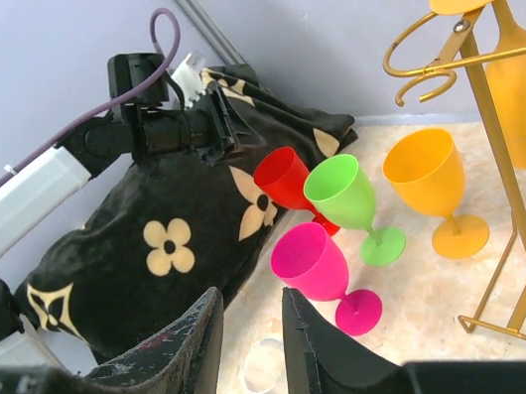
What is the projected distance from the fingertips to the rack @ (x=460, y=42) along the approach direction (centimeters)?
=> 16.3 centimeters forward.
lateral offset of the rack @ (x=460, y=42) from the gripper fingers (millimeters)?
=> It's 125 millimeters right.
